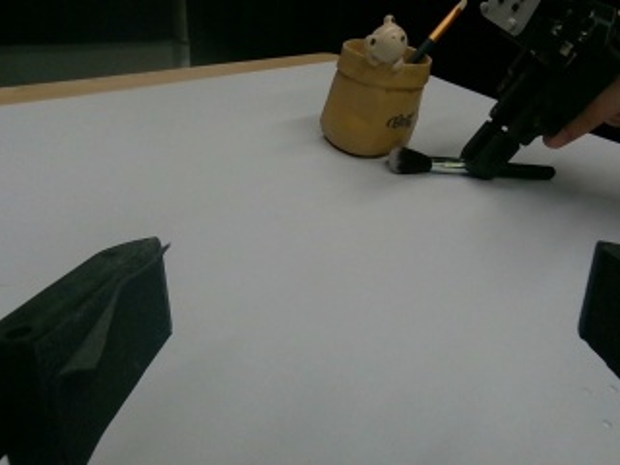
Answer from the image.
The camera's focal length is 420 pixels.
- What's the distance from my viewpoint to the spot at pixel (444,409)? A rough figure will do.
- 173 mm.
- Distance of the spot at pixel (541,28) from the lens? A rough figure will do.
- 267 mm.
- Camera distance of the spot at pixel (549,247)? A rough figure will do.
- 281 mm.
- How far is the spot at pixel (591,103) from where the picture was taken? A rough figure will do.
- 284 mm.
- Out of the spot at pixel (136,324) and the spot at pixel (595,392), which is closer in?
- The spot at pixel (136,324).
